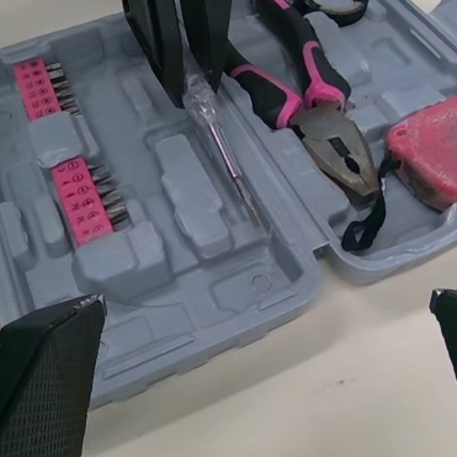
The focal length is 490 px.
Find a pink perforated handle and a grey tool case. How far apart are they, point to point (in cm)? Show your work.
Pink perforated handle: pixel (81, 205), depth: about 21.0 cm
Grey tool case: pixel (194, 280), depth: about 20.3 cm
Gap across the image: about 5.9 cm
Depth gap = 21.0 - 20.3 = 0.7 cm
Distance = sqrt(gap across the image^2 + depth gap^2) = sqrt(5.9^2 + 0.7^2) = 5.9 cm
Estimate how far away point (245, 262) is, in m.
0.205
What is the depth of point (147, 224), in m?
0.204
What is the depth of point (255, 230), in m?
0.206
